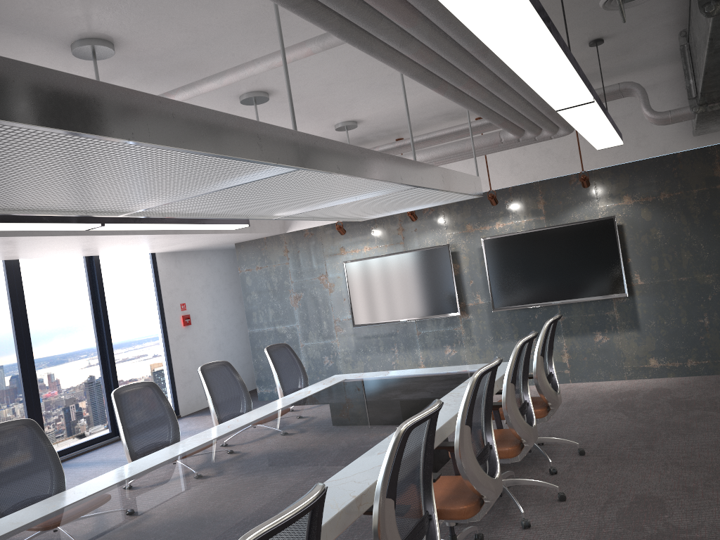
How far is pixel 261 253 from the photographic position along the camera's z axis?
973 centimetres

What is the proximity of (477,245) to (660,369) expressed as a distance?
261cm

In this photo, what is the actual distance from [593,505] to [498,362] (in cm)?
154

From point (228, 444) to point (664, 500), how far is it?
9.26 ft

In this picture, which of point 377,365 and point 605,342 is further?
point 377,365

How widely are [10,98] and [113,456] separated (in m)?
6.74

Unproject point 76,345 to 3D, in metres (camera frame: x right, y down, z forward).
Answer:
(-3.75, 1.00, 8.26)

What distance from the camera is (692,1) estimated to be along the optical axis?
160 inches

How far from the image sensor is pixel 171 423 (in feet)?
15.8

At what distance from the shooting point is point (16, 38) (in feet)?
11.7

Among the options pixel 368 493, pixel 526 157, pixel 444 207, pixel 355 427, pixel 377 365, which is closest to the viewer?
pixel 368 493

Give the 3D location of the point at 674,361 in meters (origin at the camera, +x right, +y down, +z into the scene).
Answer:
(3.62, 1.05, 7.17)

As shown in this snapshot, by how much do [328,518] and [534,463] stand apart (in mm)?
2987

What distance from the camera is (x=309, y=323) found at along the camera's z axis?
30.9ft

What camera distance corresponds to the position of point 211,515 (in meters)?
2.81

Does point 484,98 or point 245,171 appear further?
point 484,98

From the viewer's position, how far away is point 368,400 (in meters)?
4.84

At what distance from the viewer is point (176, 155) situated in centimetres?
258

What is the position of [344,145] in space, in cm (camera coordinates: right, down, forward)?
(-9, -72, 362)

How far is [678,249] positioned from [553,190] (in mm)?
1563

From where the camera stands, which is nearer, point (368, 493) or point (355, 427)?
point (368, 493)

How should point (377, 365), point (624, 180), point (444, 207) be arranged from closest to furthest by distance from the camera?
point (624, 180)
point (444, 207)
point (377, 365)

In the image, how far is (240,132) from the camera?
2750mm
